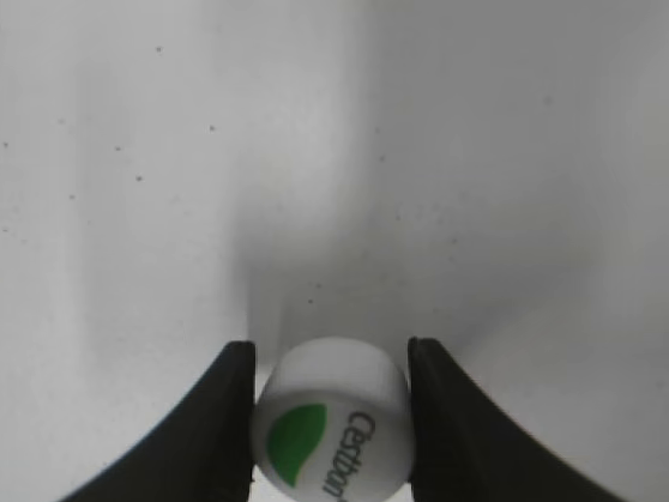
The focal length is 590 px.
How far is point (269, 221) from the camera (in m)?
0.12
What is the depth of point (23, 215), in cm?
12.5
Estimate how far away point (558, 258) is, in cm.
11.6
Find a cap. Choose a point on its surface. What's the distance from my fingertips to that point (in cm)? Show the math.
Where the fingertips would meet: pixel (334, 388), depth ≈ 12.1 cm
Cap: pixel (332, 421), depth ≈ 10.3 cm
Forward = object depth - fingertip depth = 10.3 - 12.1 = -1.8 cm
Right of the fingertips ≈ 0.0 cm
Down from the fingertips ≈ 0.2 cm
Distance = √(forward² + right² + down²) = √((-1.8)² + 0.0² + 0.2²) = 1.8 cm
